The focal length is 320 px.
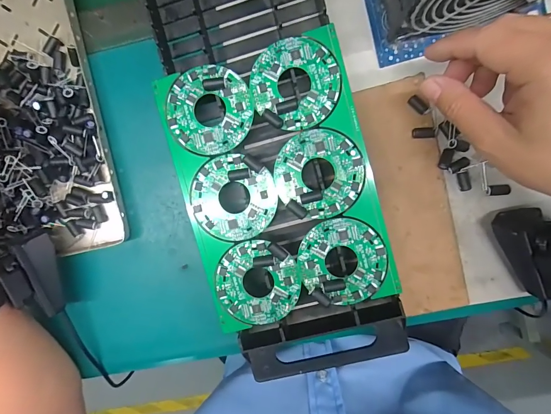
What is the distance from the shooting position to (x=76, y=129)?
278mm

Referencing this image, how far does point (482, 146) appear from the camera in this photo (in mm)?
204

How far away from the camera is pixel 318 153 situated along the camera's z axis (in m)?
0.25

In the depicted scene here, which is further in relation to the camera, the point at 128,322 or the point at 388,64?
the point at 128,322

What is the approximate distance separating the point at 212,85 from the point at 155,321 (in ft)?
0.75

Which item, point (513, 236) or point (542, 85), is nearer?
point (542, 85)

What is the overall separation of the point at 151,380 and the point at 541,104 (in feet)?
4.49

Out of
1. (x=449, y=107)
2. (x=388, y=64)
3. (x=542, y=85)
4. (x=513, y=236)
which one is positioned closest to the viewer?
(x=542, y=85)

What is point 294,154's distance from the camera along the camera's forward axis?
0.829 ft

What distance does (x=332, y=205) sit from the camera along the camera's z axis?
0.830 ft

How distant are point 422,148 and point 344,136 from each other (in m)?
0.08

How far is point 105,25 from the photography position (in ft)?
0.94

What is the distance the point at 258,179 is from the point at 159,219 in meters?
0.11

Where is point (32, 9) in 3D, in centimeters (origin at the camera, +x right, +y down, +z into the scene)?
(-22.0, -17.8, 29.1)

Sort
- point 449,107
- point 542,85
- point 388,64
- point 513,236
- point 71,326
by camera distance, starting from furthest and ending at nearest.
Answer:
point 71,326 > point 388,64 > point 513,236 > point 449,107 > point 542,85

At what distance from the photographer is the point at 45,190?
0.967ft

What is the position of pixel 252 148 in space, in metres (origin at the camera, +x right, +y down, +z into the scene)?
(-0.020, -0.052, 0.289)

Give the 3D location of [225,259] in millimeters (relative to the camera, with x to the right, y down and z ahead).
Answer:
(-41, 43, 263)

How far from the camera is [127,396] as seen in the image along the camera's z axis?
114.8 cm

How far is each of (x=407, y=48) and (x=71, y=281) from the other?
0.37 metres

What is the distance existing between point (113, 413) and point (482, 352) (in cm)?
120.9

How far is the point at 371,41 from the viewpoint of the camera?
27.5 centimetres

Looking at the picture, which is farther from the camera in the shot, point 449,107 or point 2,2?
point 2,2
